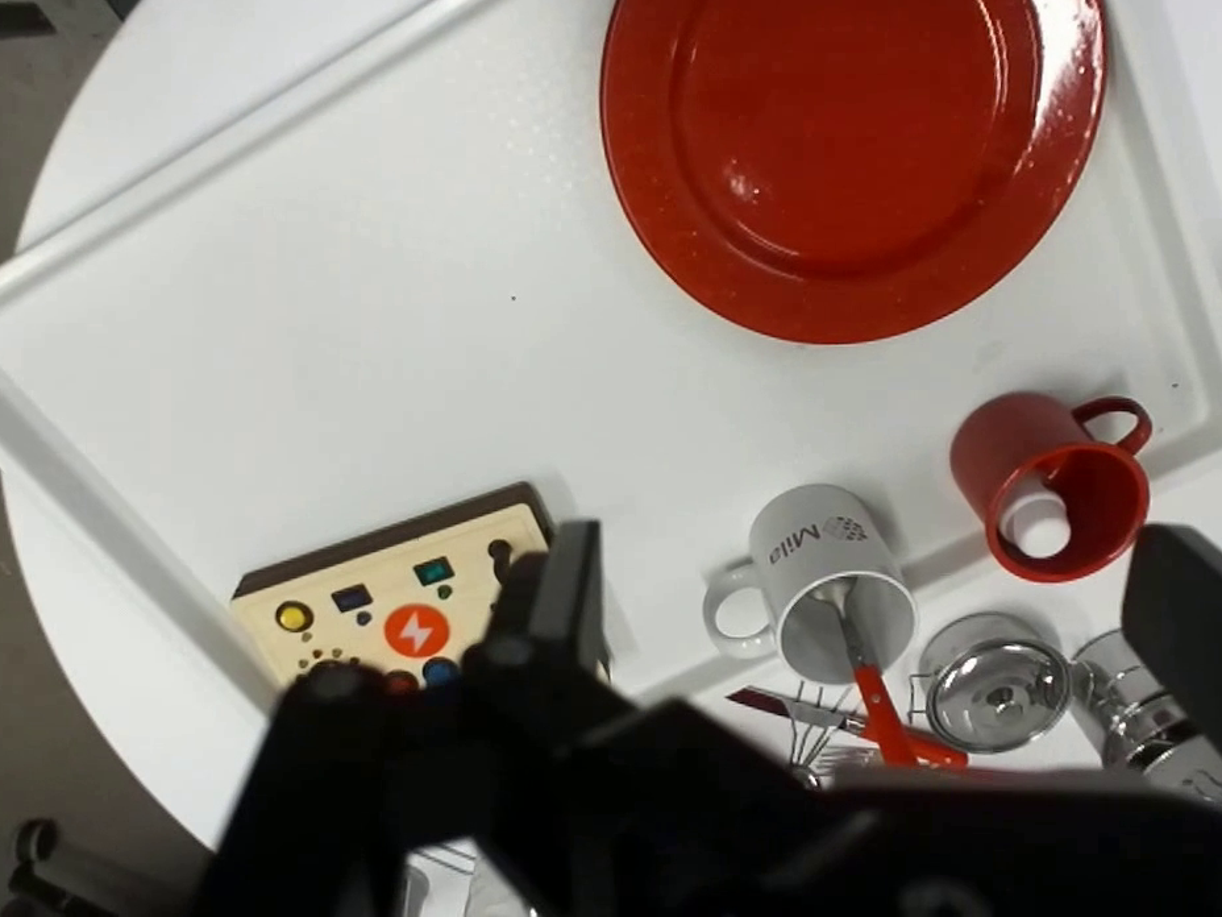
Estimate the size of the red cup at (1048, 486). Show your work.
True size ≈ 10.8 cm
Edges: (1045, 582), (1052, 399)
Apparent size = √((1052 - 1045)² + (582 - 399)²) = 183 px
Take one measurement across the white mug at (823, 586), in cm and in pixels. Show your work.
True size ≈ 11.9 cm
Edges: (718, 647), (888, 550)
Apparent size = √((888 - 718)² + (647 - 550)²) = 196 px
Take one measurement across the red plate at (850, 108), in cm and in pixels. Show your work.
True size ≈ 25.7 cm
Edges: (607, 156), (1087, 156)
Apparent size = 1087 - 607 = 480 px
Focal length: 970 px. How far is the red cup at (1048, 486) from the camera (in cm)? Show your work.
Depth = focal length × true size / apparent size = 970 × 10.8 / 183 = 57.2 cm
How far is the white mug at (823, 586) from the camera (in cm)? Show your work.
Depth = focal length × true size / apparent size = 970 × 11.9 / 196 = 58.9 cm
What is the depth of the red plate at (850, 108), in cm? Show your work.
Depth = focal length × true size / apparent size = 970 × 25.7 / 480 = 51.9 cm
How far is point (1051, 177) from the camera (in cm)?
52.3
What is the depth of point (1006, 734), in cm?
65.9
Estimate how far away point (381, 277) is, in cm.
53.7
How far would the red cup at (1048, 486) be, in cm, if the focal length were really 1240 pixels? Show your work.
Depth = focal length × true size / apparent size = 1240 × 10.8 / 183 = 73.2 cm
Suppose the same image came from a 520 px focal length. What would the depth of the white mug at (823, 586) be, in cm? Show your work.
Depth = focal length × true size / apparent size = 520 × 11.9 / 196 = 31.6 cm
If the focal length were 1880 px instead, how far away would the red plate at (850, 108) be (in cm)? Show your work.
Depth = focal length × true size / apparent size = 1880 × 25.7 / 480 = 100.7 cm
